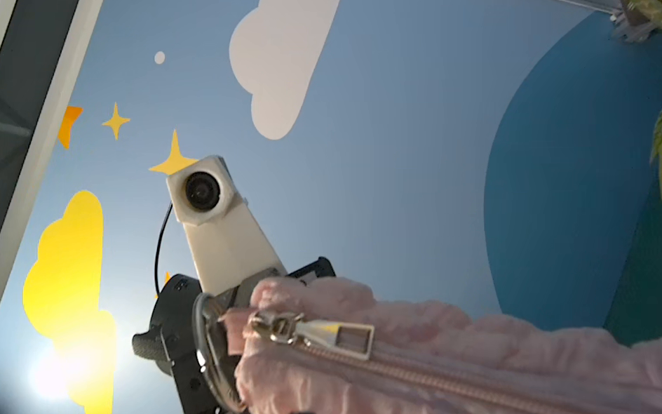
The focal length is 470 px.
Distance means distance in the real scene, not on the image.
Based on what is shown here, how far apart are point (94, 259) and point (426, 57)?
0.673 meters

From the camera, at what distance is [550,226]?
75.3cm

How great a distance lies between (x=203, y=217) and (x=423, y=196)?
56.1 centimetres

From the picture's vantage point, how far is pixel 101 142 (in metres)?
0.840

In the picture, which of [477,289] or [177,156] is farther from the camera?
[177,156]

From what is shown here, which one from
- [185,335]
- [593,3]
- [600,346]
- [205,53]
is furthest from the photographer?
[205,53]

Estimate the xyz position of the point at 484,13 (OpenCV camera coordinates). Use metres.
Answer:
(0.232, -0.283, 0.767)

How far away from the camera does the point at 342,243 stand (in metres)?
0.781

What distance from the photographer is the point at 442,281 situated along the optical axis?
30.17 inches

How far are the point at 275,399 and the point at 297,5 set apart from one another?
2.491 ft

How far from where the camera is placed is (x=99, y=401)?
2.706 ft

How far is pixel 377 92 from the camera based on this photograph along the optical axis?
0.782 m

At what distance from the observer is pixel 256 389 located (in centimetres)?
15.1

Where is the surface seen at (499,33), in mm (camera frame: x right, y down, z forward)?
(253, -252, 764)

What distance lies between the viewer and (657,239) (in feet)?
2.174

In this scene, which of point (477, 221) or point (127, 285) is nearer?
point (477, 221)

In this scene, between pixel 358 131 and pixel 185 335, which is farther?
pixel 358 131

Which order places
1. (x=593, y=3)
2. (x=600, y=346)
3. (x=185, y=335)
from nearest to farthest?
(x=600, y=346), (x=185, y=335), (x=593, y=3)

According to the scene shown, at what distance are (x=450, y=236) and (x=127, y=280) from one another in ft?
1.838

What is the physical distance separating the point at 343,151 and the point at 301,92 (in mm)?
119

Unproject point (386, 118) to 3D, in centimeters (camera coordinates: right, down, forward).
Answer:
(8.4, -13.5, 77.9)

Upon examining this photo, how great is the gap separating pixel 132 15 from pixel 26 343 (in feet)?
2.046

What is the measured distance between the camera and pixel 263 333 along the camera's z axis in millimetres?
159
